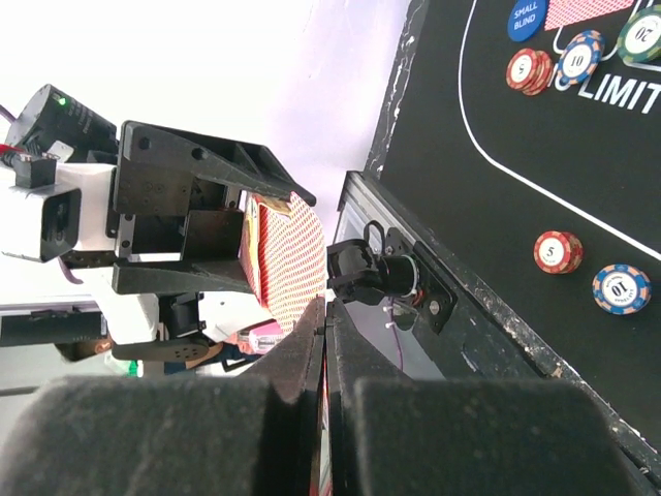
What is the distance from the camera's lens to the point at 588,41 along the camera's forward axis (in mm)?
359

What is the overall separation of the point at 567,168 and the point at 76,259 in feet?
1.56

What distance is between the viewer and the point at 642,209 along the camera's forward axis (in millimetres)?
328

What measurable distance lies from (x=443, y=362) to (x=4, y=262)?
2.414ft

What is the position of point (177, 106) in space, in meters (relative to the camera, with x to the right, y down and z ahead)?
(-0.261, -0.246, 0.683)

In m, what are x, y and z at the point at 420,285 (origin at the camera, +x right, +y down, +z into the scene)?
(0.134, 0.050, 0.605)

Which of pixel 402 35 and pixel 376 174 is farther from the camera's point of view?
pixel 376 174

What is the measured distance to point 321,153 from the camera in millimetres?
816

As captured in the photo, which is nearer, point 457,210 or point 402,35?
point 457,210

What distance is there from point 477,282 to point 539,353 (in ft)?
0.38

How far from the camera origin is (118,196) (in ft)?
0.85

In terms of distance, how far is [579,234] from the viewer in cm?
37.9

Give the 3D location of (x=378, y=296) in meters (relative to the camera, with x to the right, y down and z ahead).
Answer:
(0.067, 0.062, 0.576)

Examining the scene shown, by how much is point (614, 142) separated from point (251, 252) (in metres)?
0.33

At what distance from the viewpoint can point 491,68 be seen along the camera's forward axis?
484mm

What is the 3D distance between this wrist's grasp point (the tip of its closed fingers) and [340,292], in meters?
0.40

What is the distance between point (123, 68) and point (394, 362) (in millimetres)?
647

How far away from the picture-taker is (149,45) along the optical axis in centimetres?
62.3

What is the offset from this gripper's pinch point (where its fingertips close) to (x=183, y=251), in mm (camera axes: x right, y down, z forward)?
(-110, -20, 156)

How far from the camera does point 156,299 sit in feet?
1.81

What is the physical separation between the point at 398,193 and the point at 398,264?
135mm

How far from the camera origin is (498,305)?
0.48 m

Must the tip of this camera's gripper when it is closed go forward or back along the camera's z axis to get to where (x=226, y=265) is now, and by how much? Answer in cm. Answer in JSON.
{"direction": "forward", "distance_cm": 16.0}

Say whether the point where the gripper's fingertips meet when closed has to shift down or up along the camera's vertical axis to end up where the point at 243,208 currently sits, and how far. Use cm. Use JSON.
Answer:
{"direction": "up", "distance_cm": 5.6}

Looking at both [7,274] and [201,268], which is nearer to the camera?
[201,268]

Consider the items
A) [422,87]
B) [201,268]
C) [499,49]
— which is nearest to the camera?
[201,268]

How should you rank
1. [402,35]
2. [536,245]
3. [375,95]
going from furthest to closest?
[375,95] → [402,35] → [536,245]
